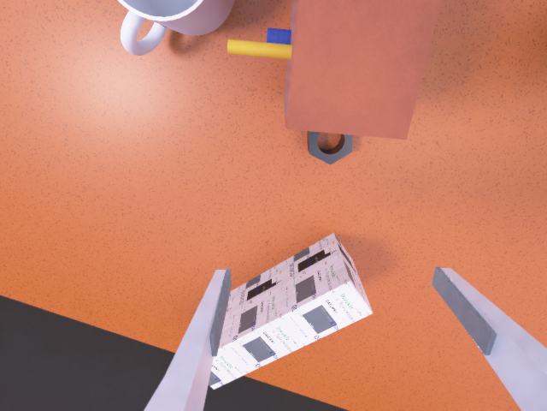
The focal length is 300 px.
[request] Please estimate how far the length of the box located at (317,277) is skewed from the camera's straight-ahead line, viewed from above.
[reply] about 52 degrees
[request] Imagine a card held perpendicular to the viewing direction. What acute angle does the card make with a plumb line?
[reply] about 67 degrees
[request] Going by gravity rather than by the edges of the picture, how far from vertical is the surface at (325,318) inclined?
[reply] about 90 degrees
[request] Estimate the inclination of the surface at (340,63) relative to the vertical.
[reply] about 90 degrees
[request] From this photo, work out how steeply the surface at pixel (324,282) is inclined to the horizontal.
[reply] about 90 degrees
